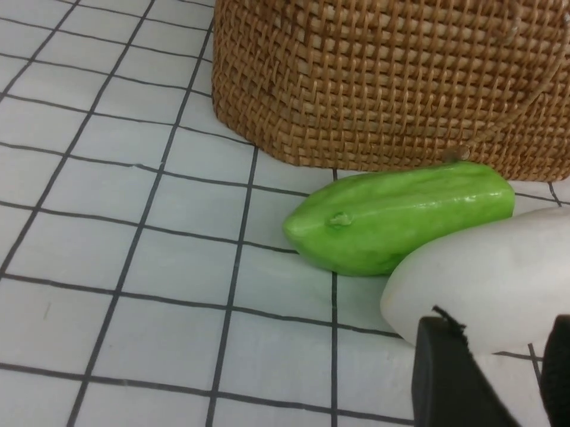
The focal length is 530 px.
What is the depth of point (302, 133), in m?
0.285
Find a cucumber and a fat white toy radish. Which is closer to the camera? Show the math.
Cucumber: at (357, 226), depth ~ 23.2 cm
Fat white toy radish: at (526, 268), depth ~ 20.9 cm
Depths: 20.9 < 23.2
Closer to the camera: fat white toy radish
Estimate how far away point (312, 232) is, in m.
0.231
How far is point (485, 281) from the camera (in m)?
0.206
